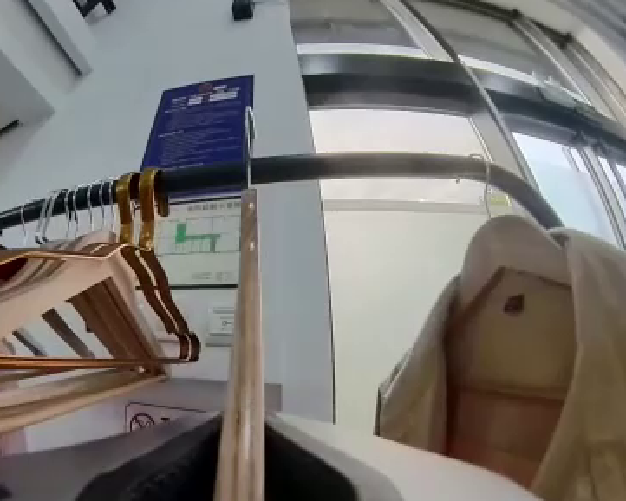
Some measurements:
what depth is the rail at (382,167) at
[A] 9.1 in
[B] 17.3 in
A
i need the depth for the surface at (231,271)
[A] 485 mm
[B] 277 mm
A
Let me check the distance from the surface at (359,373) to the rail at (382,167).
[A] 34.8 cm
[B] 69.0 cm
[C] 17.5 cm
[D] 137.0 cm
B
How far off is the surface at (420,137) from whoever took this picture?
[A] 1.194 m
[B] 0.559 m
A
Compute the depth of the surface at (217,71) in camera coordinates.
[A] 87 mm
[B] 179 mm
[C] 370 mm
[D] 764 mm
D
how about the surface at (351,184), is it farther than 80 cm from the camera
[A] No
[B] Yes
B
